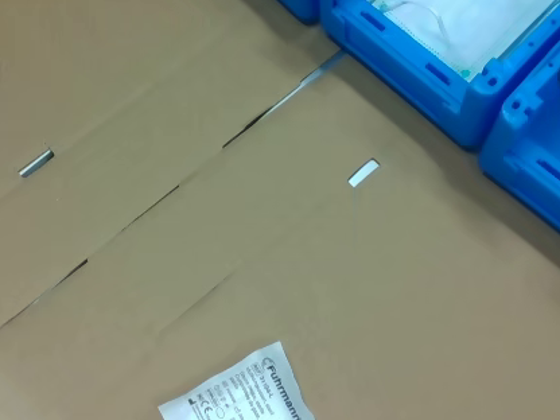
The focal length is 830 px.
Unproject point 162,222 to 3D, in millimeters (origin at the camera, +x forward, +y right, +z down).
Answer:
(568, -81, 9)

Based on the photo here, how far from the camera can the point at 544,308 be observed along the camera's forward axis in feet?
1.82

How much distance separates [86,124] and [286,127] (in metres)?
0.14

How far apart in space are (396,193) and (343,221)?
43mm

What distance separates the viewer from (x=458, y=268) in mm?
565

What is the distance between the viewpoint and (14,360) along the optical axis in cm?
52.6

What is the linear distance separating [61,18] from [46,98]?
0.07m

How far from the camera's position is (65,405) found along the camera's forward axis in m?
0.52

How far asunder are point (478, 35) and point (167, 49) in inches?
9.12

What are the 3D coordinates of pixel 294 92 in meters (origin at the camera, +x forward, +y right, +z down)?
(0.615, 0.011, -0.088)

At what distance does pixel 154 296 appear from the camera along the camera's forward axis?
1.795 ft

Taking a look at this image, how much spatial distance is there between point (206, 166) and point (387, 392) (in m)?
0.20

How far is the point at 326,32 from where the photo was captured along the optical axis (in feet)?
2.09

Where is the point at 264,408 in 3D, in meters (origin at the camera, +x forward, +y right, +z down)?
(0.498, -0.009, 0.117)

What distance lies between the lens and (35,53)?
617 millimetres

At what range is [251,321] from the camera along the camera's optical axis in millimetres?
545

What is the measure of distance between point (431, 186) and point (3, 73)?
323mm

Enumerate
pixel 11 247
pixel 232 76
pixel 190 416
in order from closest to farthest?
pixel 190 416, pixel 11 247, pixel 232 76

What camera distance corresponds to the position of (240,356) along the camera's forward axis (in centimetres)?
53.5

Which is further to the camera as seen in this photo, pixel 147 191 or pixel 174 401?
pixel 147 191

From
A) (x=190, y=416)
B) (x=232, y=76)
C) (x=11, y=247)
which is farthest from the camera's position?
(x=232, y=76)

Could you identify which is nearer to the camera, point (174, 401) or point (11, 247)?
point (174, 401)
